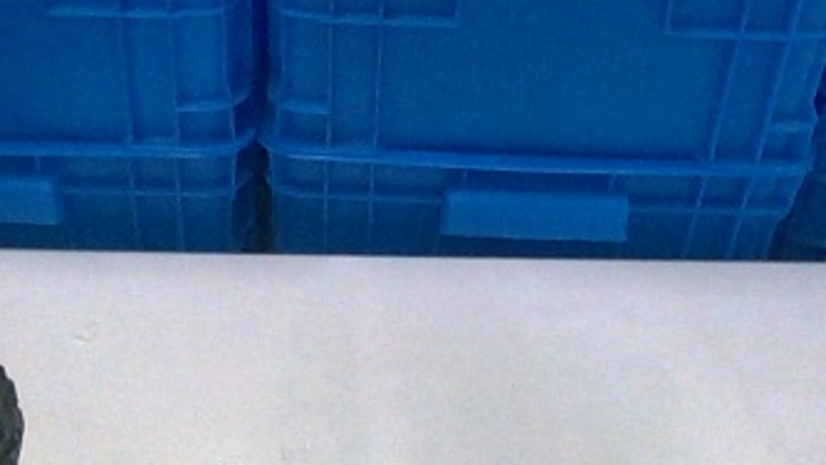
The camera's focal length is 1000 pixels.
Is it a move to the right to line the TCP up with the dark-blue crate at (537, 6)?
yep
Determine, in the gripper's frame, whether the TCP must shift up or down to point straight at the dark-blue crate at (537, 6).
down
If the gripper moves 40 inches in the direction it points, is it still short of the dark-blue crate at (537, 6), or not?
nope
